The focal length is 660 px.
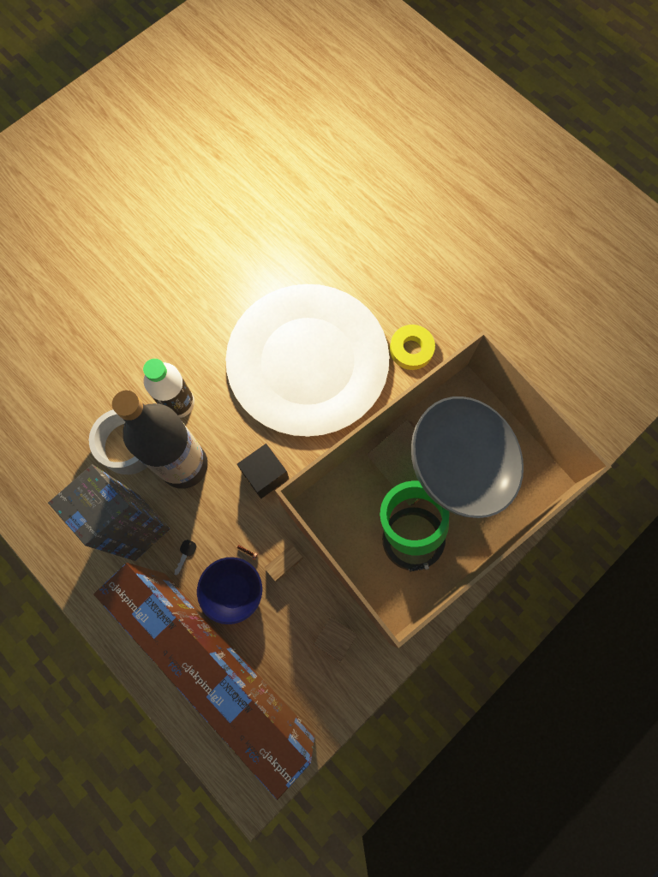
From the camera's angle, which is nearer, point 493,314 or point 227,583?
point 227,583

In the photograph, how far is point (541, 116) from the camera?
119.4 centimetres

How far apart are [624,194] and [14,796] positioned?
1.862 metres

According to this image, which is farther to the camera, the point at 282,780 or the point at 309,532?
the point at 309,532

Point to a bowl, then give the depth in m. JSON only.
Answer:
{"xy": [467, 457], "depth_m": 0.931}

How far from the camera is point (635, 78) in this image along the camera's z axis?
2.142 meters

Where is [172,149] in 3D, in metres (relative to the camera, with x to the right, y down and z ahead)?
(-0.281, -0.519, 1.176)

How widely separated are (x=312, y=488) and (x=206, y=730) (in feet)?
1.227

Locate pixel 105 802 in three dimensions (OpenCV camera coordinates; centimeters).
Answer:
(-53.6, 87.6, 157.5)

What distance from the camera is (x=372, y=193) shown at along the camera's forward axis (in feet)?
3.776

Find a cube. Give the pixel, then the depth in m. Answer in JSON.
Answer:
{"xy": [263, 470], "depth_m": 0.963}

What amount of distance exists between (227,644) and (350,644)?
174mm

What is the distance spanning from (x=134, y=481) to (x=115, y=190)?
528mm

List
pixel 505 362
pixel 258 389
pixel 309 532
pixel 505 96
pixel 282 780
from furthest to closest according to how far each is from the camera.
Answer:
pixel 505 96 → pixel 258 389 → pixel 505 362 → pixel 309 532 → pixel 282 780

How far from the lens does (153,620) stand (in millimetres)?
775

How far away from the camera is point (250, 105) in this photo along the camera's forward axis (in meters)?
1.201

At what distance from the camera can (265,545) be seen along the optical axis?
98.7 cm

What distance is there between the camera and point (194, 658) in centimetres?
76.3

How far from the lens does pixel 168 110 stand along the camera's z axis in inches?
47.20
